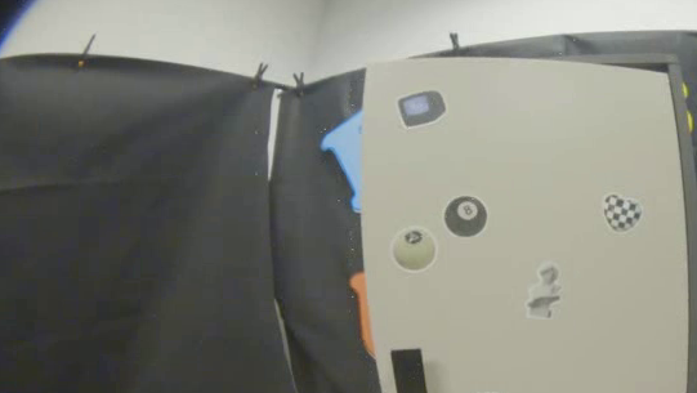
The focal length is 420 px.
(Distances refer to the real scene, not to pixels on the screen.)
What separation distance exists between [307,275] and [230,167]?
0.448 meters

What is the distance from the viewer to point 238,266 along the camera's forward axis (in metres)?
1.232

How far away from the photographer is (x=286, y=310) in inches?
49.58

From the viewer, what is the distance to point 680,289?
1.116ft

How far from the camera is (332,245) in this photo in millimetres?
1227

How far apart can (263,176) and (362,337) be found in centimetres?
65.1

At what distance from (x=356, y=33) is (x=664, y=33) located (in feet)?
3.654

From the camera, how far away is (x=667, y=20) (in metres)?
0.918

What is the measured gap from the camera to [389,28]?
1.529 m

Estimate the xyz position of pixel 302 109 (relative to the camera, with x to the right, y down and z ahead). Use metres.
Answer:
(-0.179, -0.343, 1.451)

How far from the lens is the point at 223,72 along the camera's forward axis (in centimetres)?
133.1

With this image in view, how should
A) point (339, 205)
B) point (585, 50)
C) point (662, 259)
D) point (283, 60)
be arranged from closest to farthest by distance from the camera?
point (662, 259) → point (585, 50) → point (339, 205) → point (283, 60)

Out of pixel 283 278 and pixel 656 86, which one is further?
pixel 283 278

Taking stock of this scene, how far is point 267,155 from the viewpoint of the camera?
54.70 inches

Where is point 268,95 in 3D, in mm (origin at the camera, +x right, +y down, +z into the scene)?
(-310, -399, 1441)

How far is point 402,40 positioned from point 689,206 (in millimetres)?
1310

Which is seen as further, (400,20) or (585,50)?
(400,20)

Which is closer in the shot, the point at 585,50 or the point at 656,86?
the point at 656,86

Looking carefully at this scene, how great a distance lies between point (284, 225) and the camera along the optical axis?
133.3 cm

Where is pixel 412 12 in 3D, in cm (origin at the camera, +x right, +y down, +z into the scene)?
(15.4, -81.4, 149.8)

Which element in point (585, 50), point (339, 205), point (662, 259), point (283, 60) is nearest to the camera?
point (662, 259)

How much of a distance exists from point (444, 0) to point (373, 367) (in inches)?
56.74

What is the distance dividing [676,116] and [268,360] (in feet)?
3.992
